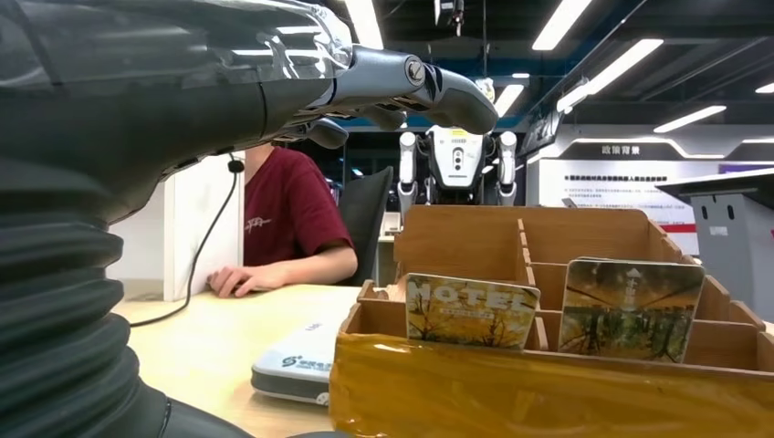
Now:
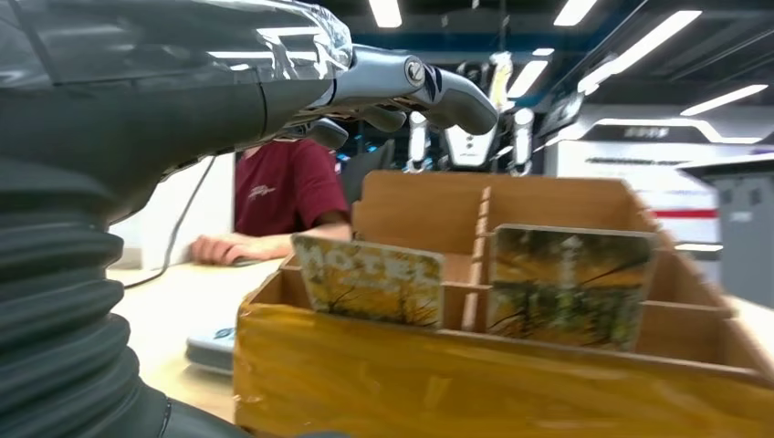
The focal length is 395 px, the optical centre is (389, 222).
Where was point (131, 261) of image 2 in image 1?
[153, 292]
